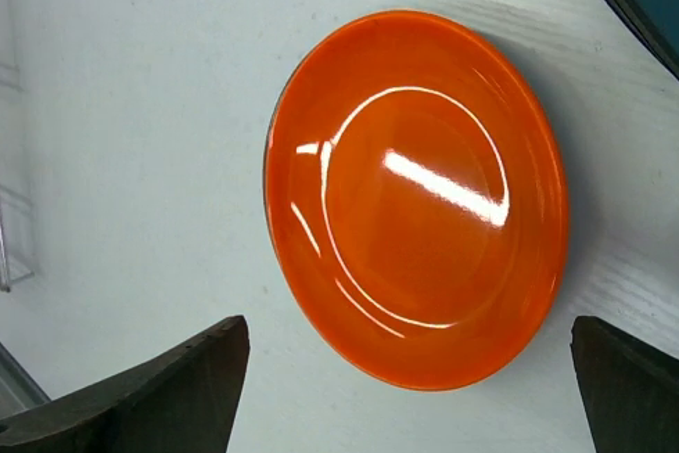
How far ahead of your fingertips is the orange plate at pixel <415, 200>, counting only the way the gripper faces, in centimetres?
8.5 cm
